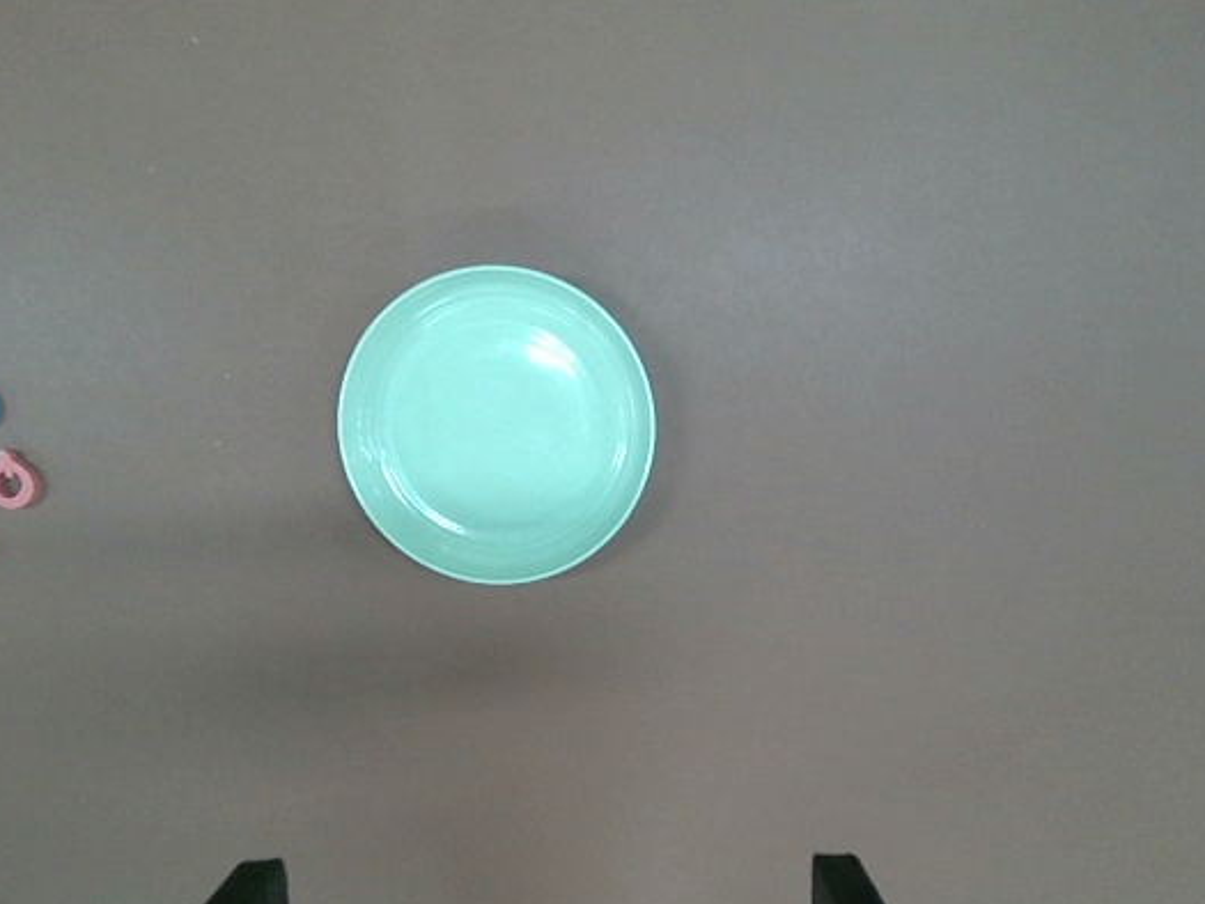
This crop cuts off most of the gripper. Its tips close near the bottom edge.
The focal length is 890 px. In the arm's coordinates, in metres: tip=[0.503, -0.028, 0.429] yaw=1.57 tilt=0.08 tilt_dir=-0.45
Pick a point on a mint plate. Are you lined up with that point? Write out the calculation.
Mint plate: at (496, 425)
Going straight down, the gripper lands at: (606, 524)
Offset right in the image: about -0.071 m
Offset up in the image: about 0.063 m
Image right, in the arm's axes = (cos(yaw), sin(yaw)) = (cos(1.57), sin(1.57)) = (0.001, 1.000)
Image up, in the arm's axes = (-sin(yaw), cos(yaw)) = (-1.000, 0.001)
Move = offset right * image right + offset up * image up = -0.071 * (0.001, 1.000) + 0.063 * (-1.000, 0.001) = (-0.063, -0.071) m
Goal = tip + move = (0.503, -0.028) + (-0.063, -0.071) = (0.440, -0.099) m
Length of the move = sqrt((-0.063)^2 + (-0.071)^2) = 0.095 m
Lined up (within 0.02 m)? 0.095 >= 0.02, so no
